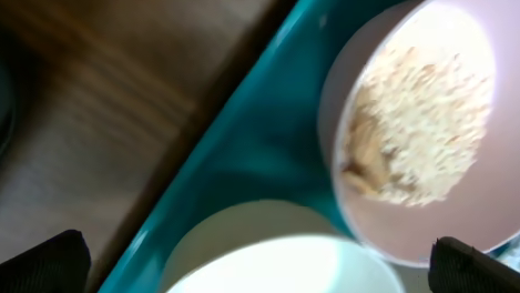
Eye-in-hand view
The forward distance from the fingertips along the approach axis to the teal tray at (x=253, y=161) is 7.7 cm.
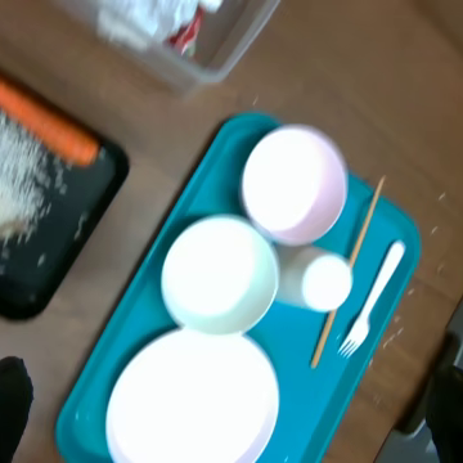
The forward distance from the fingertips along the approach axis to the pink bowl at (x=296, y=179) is 38.3 cm.
